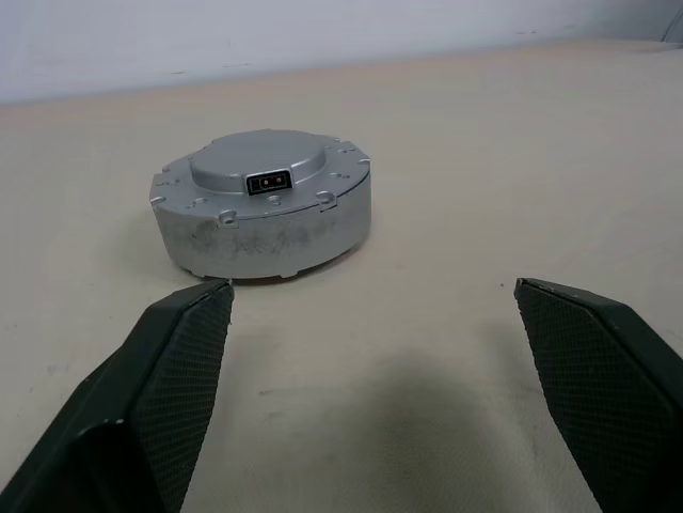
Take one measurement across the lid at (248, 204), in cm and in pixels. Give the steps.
Real span ≈ 8.1 cm
Opposite edges: (151, 204), (370, 204)
Span in the image = 370 - 151 = 219 px
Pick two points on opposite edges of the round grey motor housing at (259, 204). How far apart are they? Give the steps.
Real span ≈ 8.1 cm
Opposite edges: (151, 204), (370, 204)
Span in the image = 370 - 151 = 219 px
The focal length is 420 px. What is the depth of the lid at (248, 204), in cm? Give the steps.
Distance = focal length × real span / span in the image = 420 × 8.1 / 219 = 15.5 cm
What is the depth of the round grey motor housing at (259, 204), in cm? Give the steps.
Distance = focal length × real span / span in the image = 420 × 8.1 / 219 = 15.5 cm
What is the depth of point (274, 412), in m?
0.110
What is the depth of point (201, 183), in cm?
15.6
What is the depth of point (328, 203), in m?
0.145
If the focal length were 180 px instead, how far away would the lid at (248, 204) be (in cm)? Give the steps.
Distance = focal length × real span / span in the image = 180 × 8.1 / 219 = 6.7 cm
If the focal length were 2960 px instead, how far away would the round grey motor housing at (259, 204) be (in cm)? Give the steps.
Distance = focal length × real span / span in the image = 2960 × 8.1 / 219 = 109.5 cm
